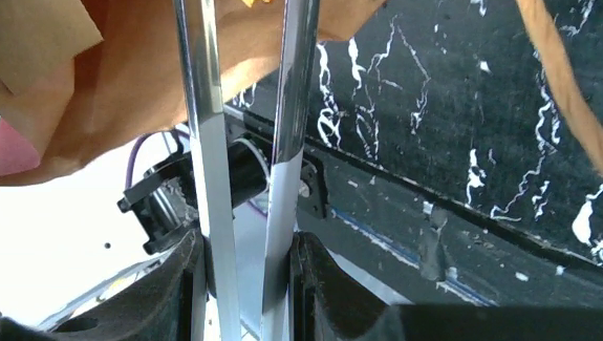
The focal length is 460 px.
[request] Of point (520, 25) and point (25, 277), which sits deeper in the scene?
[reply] Point (25, 277)
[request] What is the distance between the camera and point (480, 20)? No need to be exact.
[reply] Approx. 0.24 metres
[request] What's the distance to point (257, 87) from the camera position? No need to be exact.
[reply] Approx. 0.44 metres
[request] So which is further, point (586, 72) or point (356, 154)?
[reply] Point (356, 154)
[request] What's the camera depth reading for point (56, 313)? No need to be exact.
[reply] Approx. 0.68 metres
